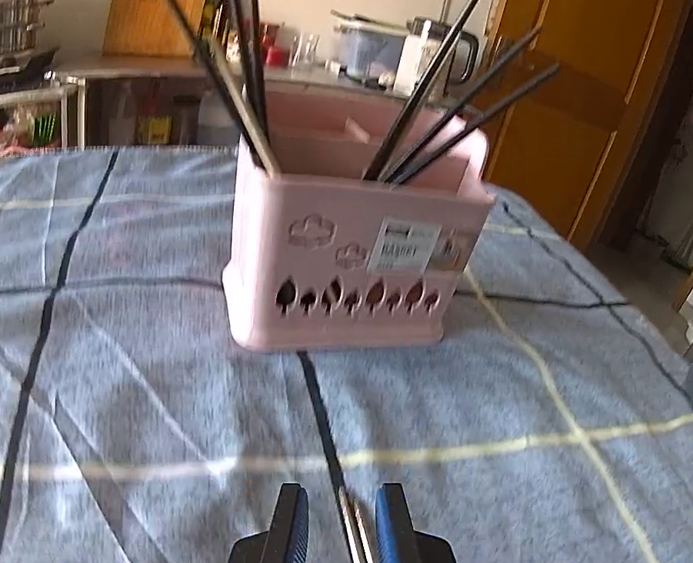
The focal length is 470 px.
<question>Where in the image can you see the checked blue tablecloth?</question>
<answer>(44, 376)</answer>
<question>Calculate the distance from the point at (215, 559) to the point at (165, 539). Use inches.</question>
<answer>Roughly 0.9 inches in a straight line.</answer>
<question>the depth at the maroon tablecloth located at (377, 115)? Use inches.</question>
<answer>I can't answer that: there isn't a maroon tablecloth in the photo.</answer>
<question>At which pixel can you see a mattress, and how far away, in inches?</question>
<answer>The camera can't see the mattress from here.</answer>
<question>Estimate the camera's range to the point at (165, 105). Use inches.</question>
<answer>Around 54.5 inches.</answer>
